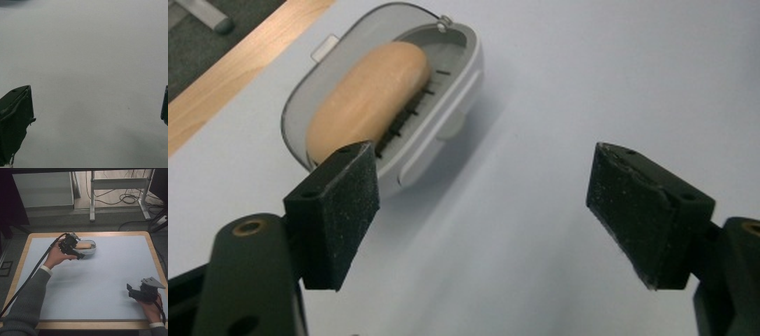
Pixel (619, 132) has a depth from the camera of 22 cm.
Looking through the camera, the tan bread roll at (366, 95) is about 16 cm away.
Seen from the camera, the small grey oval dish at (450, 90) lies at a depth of 17 cm.
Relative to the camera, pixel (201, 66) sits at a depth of 99 cm.
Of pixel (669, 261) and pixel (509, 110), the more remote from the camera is pixel (509, 110).
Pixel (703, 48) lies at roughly 24 cm from the camera.
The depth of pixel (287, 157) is 22 cm.
